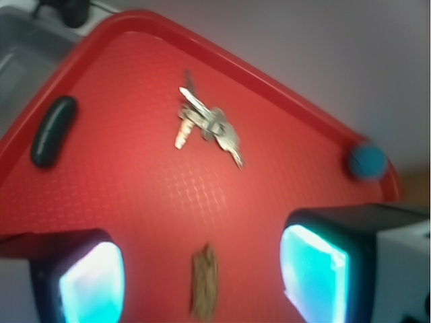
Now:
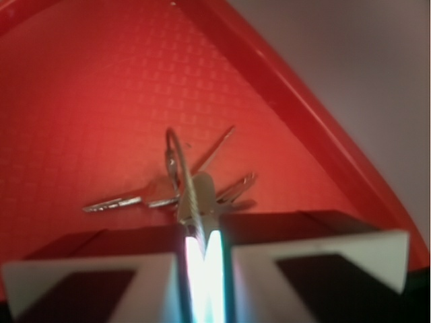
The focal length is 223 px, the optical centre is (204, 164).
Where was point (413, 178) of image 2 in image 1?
[314, 89]
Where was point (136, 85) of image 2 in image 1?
[163, 91]
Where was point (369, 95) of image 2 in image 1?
[276, 57]
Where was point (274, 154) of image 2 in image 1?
[242, 102]
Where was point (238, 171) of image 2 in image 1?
[227, 116]
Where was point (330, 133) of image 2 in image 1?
[265, 82]
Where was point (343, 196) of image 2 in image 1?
[284, 111]
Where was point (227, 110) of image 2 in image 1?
[211, 88]
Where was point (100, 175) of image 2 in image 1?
[166, 138]
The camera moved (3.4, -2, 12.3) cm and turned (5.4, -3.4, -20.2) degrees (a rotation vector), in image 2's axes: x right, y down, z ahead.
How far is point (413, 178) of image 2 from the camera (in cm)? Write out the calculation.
In image 1: (314, 89)
Lens distortion: too large to triangulate
Estimated depth ≈ 11.7 cm
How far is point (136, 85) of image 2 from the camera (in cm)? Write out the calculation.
In image 1: (163, 91)
Lens distortion: small
Corrected for the turn = (163, 91) rotated by (-5.4, 3.4, 20.2) degrees = (200, 107)
Disparity in x = 200 - 136 = 64 px
Pixels from centre = 200 - 204 = -4 px
Depth = (focal length · move right - pixels from centre · move ahead) / disparity = (223 · 3.4 - (-4) · 12.3) / 64 = (758.2 - (-49.2)) / 64 = 807.4 / 64 = 12.6 cm
